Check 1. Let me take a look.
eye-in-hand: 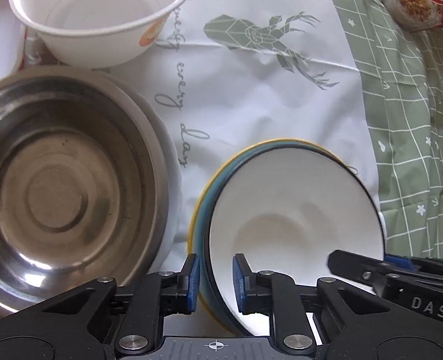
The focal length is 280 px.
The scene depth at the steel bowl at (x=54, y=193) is 19.3 centimeters.
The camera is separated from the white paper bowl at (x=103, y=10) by 22.3 centimeters.
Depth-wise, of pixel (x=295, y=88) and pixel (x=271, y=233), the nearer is pixel (x=271, y=233).
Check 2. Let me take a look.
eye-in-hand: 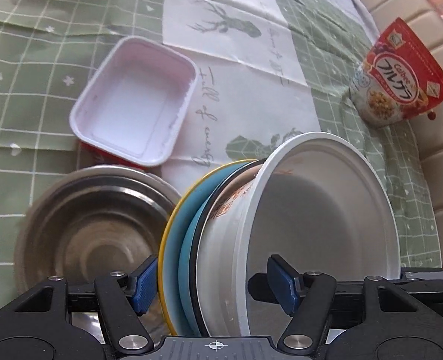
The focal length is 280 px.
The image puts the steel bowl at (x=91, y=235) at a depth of 25.4 centimeters.
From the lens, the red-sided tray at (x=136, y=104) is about 33.5 centimeters away.
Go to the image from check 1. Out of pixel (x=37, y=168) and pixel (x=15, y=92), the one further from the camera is pixel (x=37, y=168).
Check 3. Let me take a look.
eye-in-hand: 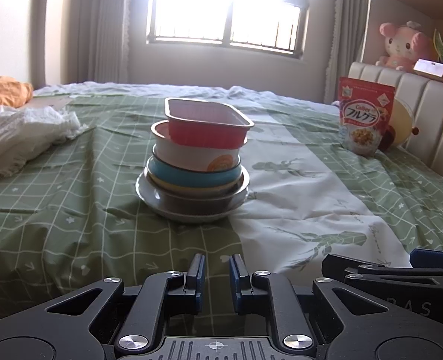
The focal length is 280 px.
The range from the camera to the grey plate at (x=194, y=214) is 40.3 centimeters.
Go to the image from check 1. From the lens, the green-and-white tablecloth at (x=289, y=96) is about 28.0 centimeters away.
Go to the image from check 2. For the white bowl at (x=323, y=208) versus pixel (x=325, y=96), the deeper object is pixel (x=325, y=96).
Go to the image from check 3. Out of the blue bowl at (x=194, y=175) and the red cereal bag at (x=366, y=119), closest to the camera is the blue bowl.
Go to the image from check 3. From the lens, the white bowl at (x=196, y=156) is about 38.4 centimeters away.
